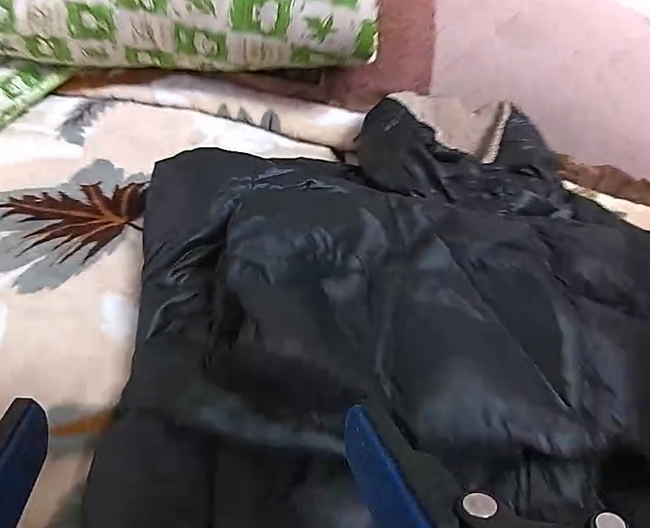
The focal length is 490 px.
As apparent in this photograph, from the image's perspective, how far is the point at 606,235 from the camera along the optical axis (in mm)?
316

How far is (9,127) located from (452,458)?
1.463ft

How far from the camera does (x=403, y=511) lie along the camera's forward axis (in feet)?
0.271

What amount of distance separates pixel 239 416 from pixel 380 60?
379mm

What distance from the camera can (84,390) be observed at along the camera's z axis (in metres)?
0.237

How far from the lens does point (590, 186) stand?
0.499 m

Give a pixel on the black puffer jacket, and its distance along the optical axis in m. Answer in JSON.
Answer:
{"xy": [441, 318], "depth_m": 0.238}

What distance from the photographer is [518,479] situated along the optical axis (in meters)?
0.233

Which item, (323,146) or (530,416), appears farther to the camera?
(323,146)

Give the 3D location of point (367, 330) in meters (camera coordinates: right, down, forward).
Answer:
(0.020, 0.030, 0.223)

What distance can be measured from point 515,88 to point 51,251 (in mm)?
462

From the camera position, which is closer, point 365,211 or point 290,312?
point 290,312

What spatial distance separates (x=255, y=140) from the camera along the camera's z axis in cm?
42.2

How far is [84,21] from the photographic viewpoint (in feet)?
1.111

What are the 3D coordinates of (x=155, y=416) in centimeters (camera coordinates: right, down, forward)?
(-7.4, 7.0, 20.4)

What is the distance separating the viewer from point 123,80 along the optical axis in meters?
0.422

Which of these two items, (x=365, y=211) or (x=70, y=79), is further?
(x=70, y=79)

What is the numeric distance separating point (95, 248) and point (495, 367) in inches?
10.40
